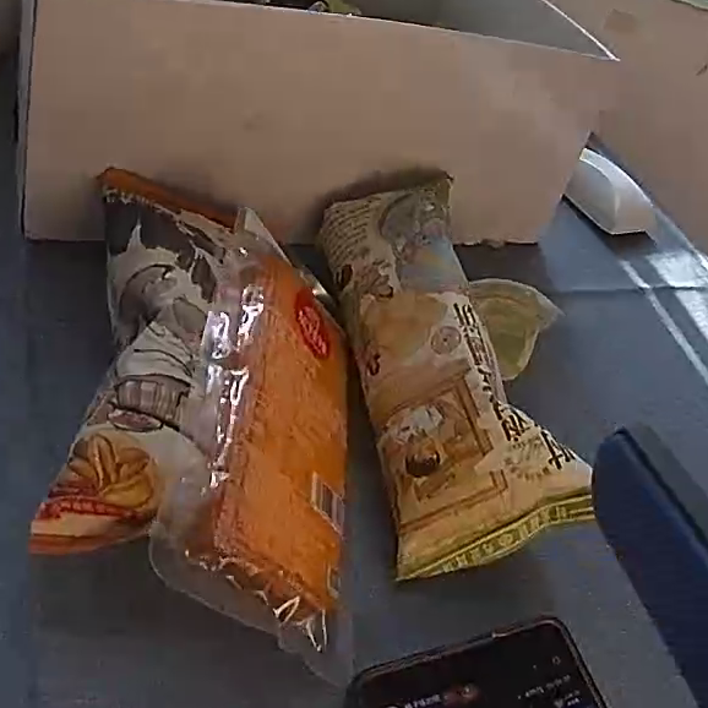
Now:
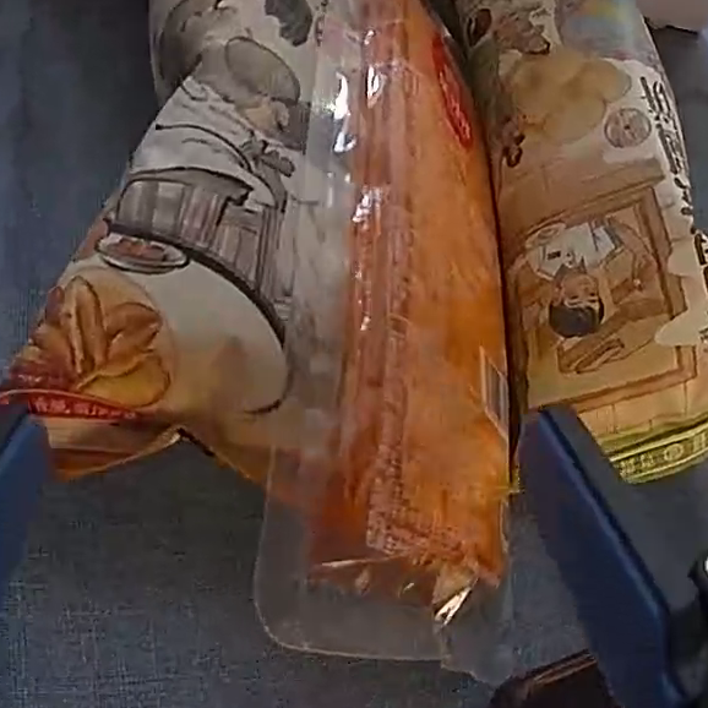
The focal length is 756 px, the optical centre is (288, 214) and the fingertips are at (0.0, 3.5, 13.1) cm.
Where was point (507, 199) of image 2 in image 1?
[372, 397]
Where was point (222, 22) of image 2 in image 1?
[168, 288]
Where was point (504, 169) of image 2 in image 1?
[368, 378]
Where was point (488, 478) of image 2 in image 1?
[309, 543]
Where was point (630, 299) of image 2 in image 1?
[455, 448]
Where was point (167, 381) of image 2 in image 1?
[151, 492]
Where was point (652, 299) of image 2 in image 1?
[469, 446]
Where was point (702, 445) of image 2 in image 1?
[526, 532]
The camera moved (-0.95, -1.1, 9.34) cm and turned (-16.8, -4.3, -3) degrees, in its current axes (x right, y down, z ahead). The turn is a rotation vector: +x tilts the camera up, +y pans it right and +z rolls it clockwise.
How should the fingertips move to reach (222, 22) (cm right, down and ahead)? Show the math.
Match in image 1: (168, 288)
Lens distortion: too large to triangulate
Depth ≈ 15.2 cm
Right of the camera ≈ -1.4 cm
Down from the camera ≈ -4.0 cm
Offset = (right, down, depth) - fingertips = (-1.4, -4.0, 15.2) - (0.0, 3.5, 13.1) = (-1.4, -7.5, 2.1) cm
Is that point where the fingertips would close? no
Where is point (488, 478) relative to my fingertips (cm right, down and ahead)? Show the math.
Match in image 1: (309, 543)
Lens distortion: too large to triangulate
Depth ≈ 12.0 cm
Right of the camera ≈ 3.4 cm
Down from the camera ≈ 4.5 cm
Offset = (right, down, depth) - fingertips = (3.4, 4.5, 12.0) - (0.0, 3.5, 13.1) = (3.4, 1.0, -1.1) cm
Is that point where the fingertips would close? maybe
